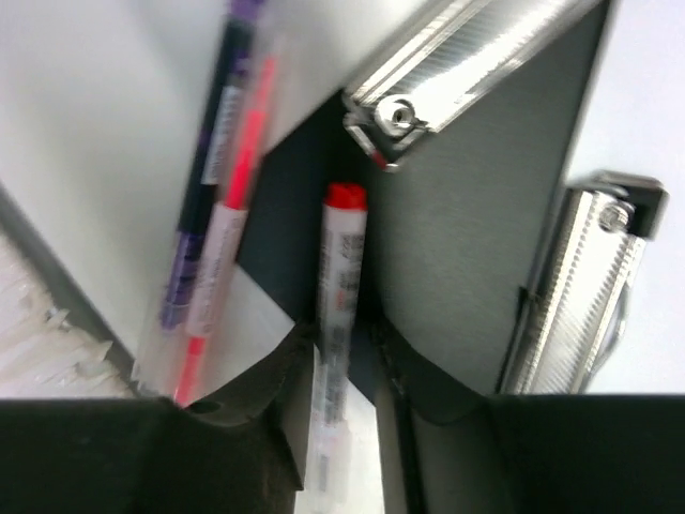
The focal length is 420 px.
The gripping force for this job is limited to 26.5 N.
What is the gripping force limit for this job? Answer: 26.5 N
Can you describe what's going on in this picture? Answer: Two dark gripper jaws reach in from the bottom, on either side of a white pen-like stick with a red end. Two more pens, one dark and purple and one red and pale pink, lie side by side on the left. Two shiny ridged metal objects are on the right, and the background is a mix of dark grey and white surfaces.
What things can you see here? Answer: I can see a white pen-like stick with a red end, a dark and purple pen, a red and pale pink pen, two shiny ridged metal objects and two dark gripper jaws.
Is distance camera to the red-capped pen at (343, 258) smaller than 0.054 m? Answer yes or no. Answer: No.
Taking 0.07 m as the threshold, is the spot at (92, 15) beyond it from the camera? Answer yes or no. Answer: Yes.
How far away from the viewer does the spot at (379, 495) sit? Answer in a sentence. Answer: It's roughly 0.176 m from the lens.
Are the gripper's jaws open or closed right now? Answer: The jaws are partly open, with a gap between them.
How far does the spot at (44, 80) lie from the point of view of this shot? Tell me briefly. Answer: Close to 0.129 m.
